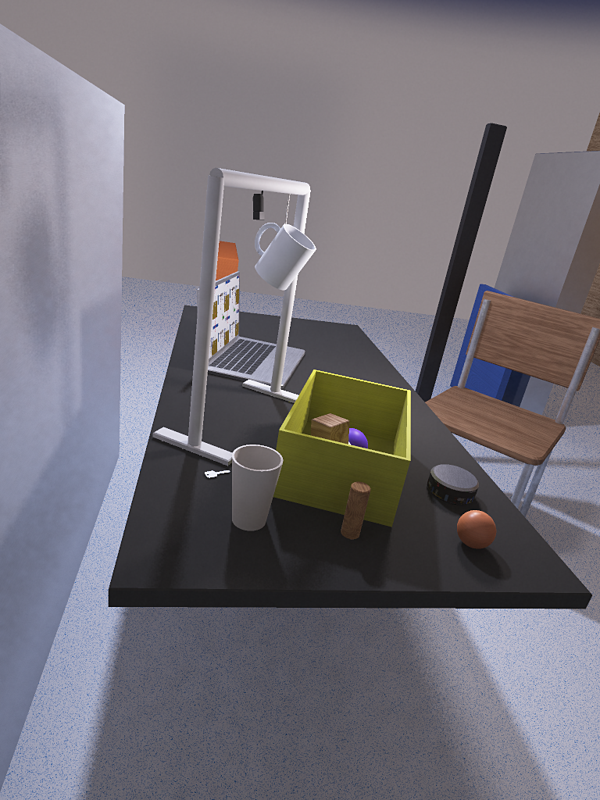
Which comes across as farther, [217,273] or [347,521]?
[217,273]

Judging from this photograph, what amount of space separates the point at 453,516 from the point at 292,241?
56.9cm

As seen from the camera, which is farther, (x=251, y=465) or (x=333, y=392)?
(x=333, y=392)

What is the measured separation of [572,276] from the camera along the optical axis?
8.612 feet

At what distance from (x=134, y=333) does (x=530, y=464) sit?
8.892 ft

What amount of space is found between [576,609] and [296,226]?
1.491 m

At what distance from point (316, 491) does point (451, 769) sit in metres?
0.796

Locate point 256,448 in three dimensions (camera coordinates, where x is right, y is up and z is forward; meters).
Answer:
(-0.063, -0.071, 0.737)

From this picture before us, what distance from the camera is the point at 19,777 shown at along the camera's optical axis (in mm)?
965

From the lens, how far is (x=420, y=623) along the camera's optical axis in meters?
1.475

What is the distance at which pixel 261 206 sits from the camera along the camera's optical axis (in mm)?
868

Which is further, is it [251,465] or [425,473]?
[425,473]

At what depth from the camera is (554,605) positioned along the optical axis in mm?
713

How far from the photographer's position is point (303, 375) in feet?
4.407

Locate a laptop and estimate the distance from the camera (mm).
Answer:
(237, 349), 1413 mm

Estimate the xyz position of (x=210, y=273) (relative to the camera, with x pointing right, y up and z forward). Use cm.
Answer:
(-13.8, 19.5, 77.6)

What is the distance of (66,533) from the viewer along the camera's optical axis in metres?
1.272

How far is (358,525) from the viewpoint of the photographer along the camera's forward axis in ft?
2.409

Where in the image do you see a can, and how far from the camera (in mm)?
(452, 484), 866 mm
